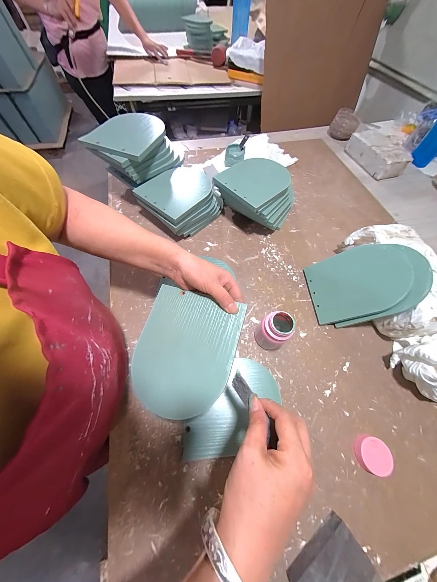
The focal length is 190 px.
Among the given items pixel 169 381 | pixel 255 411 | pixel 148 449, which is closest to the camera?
pixel 255 411

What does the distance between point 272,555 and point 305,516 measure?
22.5cm

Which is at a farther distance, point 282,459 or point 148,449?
point 148,449

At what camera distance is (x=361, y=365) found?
0.382m

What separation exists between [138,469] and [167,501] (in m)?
0.062

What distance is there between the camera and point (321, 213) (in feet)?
1.898

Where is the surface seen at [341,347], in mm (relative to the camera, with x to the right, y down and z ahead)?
(258, 118, 397)

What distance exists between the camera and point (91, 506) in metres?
0.907

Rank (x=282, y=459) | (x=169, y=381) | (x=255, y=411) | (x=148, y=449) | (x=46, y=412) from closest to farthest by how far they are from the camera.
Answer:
(x=46, y=412), (x=282, y=459), (x=255, y=411), (x=169, y=381), (x=148, y=449)

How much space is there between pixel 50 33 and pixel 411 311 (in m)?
2.267

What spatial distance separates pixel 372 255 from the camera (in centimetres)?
37.8

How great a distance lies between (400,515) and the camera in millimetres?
289

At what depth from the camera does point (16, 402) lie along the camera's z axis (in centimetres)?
14.1

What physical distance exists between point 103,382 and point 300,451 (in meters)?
0.202

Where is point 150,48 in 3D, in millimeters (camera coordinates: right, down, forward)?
(-453, -1619, 1266)

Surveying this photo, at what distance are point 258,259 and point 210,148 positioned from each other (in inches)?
21.63

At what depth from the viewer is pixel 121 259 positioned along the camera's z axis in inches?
11.81

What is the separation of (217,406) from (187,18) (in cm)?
241.8

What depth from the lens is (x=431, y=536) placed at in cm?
28.0

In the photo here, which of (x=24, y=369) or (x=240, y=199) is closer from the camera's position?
(x=24, y=369)

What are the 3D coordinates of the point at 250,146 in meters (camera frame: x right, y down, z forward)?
(0.129, -0.581, 0.762)

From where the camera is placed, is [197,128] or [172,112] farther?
[197,128]

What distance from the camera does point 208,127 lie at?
1534mm
